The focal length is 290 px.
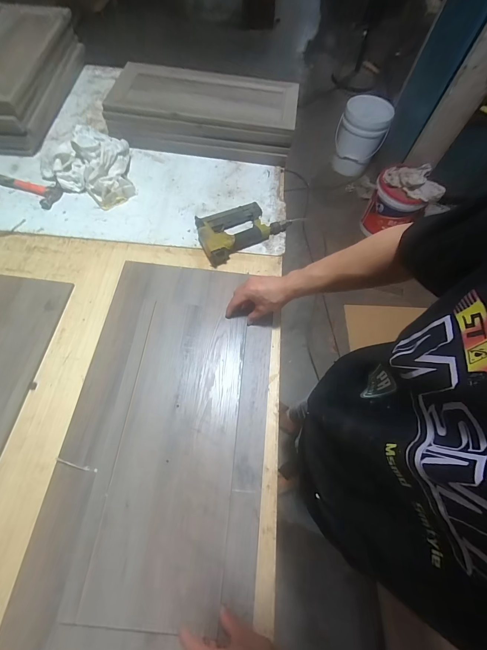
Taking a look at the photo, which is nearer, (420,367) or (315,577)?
(420,367)

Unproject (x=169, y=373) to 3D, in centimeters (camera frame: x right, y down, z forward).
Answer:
(-14.8, 9.7, 57.0)

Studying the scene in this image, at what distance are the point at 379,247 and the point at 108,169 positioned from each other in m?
0.753

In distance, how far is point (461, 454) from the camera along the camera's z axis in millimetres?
217

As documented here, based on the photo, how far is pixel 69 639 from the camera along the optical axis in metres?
0.410

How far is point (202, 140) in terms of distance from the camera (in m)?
0.861

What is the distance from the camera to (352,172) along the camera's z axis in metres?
2.200

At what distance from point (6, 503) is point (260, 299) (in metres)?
0.573

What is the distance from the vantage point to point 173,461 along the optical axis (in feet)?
1.639

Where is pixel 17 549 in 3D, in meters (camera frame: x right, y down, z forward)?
(-0.357, 0.355, 0.453)

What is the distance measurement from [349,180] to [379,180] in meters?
0.614

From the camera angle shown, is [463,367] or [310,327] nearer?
[463,367]

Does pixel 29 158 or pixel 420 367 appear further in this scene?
pixel 29 158

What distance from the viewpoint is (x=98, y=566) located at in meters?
0.440

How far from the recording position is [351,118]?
2022mm

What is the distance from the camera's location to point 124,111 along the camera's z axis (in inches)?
32.57

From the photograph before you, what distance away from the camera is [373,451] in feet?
0.980

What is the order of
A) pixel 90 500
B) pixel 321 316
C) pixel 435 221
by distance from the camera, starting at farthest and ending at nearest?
1. pixel 321 316
2. pixel 90 500
3. pixel 435 221

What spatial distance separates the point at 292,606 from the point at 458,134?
237.8cm

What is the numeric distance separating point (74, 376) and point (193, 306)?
0.282 m

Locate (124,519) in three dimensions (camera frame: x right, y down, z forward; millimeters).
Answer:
(-191, 313, 461)

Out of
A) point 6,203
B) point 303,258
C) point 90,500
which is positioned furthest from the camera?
point 303,258

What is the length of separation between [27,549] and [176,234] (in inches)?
26.99
